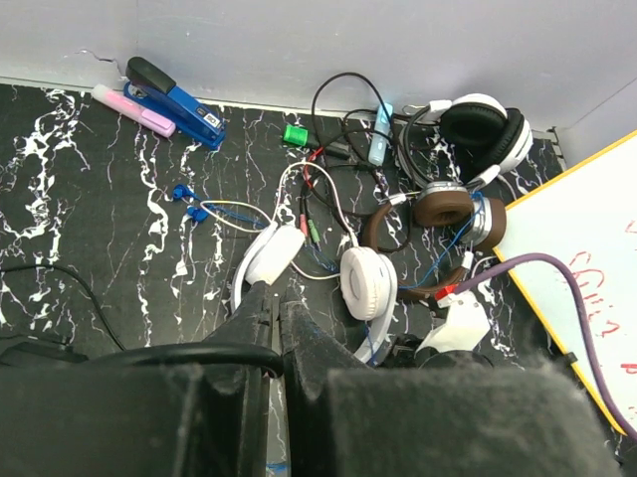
Let me know the depth of the spot at pixel [206, 330].

0.497 metres.

What depth would a depth sensor at the camera report for the spot at pixel [423, 82]?

0.697 metres.

Is the spot at pixel [144, 425] more than 0.07 metres from where the picture was taken?

No.

the depth at the spot at pixel [358, 40]?

0.594 metres.

